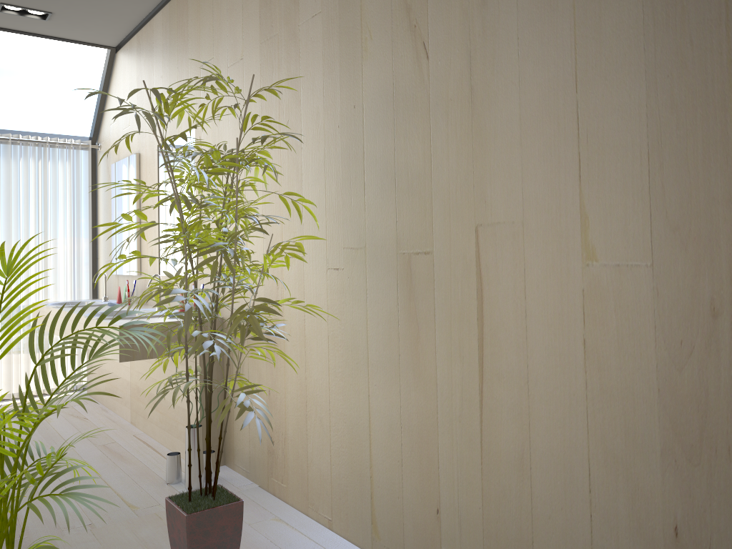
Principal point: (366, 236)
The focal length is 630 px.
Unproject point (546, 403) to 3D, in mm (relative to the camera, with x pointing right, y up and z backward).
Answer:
(479, -444, -1681)

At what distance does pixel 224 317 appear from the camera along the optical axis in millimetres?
3334

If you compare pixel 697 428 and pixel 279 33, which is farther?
pixel 279 33

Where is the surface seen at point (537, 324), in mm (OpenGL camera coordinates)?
(461, -238, -1705)

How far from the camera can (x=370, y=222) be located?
2.30m

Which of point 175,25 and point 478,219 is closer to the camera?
point 478,219

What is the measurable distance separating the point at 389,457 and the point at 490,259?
0.85 meters

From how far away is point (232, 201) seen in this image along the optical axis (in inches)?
80.2

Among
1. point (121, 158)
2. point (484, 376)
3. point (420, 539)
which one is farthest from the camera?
point (121, 158)

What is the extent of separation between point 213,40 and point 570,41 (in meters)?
2.35

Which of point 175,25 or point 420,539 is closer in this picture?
point 420,539

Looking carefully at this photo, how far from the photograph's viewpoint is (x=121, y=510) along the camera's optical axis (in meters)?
2.76

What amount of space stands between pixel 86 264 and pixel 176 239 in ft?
12.4

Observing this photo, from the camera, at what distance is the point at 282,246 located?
2.36 metres

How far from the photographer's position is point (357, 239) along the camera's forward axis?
2.37 meters

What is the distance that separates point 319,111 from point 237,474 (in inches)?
73.3

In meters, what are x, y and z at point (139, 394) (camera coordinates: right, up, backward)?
(-1.46, -1.01, -4.07)

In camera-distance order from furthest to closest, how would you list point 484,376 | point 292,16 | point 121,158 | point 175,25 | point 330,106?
point 121,158
point 175,25
point 292,16
point 330,106
point 484,376

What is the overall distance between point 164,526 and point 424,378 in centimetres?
134

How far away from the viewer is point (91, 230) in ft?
17.8

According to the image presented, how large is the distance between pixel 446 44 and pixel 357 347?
1124 millimetres

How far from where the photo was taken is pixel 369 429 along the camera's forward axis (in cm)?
231

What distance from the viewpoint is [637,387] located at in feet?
4.83
